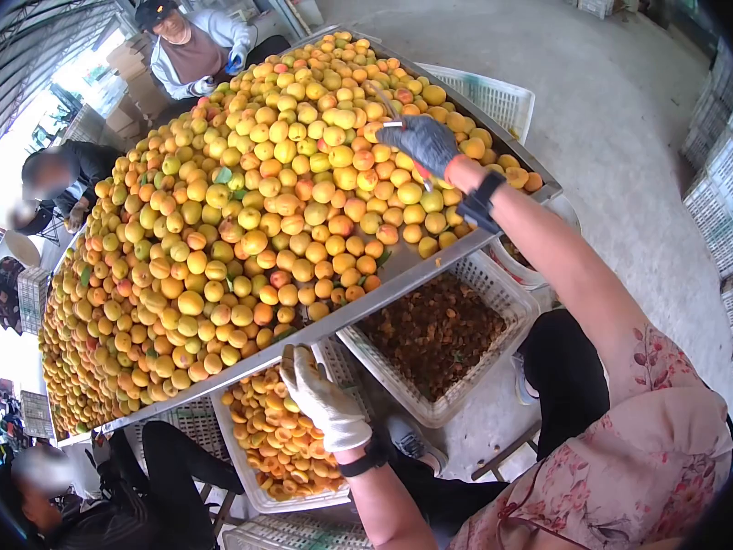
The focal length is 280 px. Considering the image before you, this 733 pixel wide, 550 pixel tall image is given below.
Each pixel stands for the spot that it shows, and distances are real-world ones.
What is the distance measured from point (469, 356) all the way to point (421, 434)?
0.840 ft

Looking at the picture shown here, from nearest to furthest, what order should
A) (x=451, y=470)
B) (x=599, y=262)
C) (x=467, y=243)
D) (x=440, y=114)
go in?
(x=599, y=262), (x=467, y=243), (x=440, y=114), (x=451, y=470)

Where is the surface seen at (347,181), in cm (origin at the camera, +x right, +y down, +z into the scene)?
(-3.5, -17.2, 50.0)

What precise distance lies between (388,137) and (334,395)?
33.5 centimetres

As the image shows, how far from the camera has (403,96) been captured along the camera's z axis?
1.729 ft

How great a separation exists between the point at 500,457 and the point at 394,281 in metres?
0.675

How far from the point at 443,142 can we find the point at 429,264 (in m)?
0.186

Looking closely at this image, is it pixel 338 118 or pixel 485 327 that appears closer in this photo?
pixel 338 118

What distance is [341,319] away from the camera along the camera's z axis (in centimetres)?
43.4

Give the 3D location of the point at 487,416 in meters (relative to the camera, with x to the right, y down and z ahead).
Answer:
(0.352, 0.412, 0.690)

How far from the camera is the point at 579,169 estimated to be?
0.809 meters

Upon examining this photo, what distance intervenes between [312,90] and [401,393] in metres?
0.648

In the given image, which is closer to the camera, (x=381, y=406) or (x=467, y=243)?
(x=467, y=243)

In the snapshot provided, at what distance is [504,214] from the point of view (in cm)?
29.3

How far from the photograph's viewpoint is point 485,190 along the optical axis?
0.299m

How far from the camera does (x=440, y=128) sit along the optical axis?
0.329 m

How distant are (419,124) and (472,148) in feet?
0.618

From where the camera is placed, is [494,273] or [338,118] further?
[494,273]

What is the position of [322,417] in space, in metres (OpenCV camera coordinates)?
(-0.050, 0.167, 0.295)

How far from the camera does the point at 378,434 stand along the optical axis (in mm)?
360

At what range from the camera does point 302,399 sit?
12.19 inches

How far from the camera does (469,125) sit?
0.493 meters

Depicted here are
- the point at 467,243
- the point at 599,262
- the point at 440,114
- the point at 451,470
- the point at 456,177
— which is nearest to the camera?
the point at 599,262
